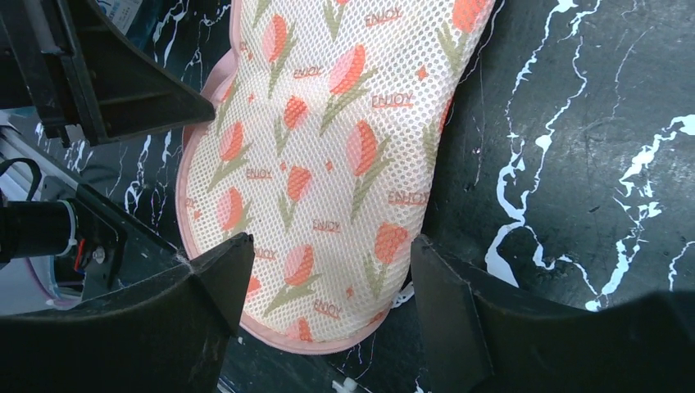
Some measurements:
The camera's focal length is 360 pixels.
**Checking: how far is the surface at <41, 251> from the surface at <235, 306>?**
0.390 metres or so.

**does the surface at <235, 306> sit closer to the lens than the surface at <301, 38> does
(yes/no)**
Yes.

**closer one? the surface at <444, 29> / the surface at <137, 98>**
It's the surface at <444, 29>.

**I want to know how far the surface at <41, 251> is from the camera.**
The depth is 0.381 metres.

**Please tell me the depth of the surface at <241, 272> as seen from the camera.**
Around 0.132 metres.

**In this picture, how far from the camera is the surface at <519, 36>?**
About 0.184 metres.

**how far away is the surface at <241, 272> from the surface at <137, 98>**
Straight line: 0.158 metres.

